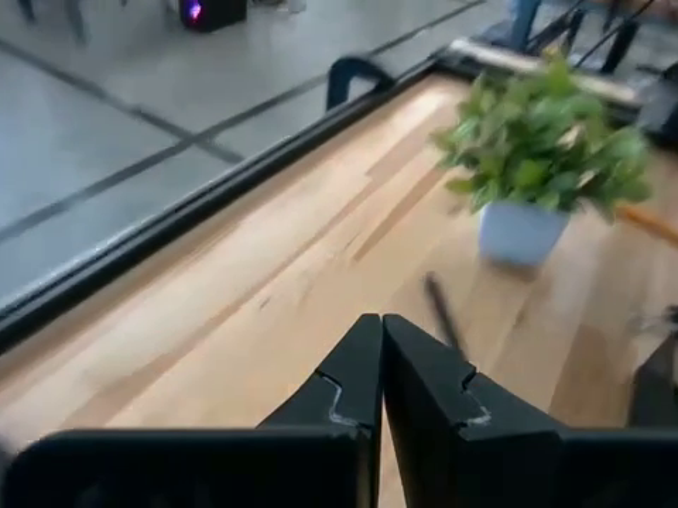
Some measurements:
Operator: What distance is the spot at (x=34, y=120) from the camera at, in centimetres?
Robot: Around 215.0 cm
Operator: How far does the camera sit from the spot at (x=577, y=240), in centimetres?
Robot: Around 43.5 cm
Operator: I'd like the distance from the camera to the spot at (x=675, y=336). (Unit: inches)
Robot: Around 13.9 in
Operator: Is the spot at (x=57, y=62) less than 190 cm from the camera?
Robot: No
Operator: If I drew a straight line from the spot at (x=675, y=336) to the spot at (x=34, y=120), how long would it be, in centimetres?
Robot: Around 256.0 cm
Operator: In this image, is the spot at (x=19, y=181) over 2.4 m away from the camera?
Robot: No
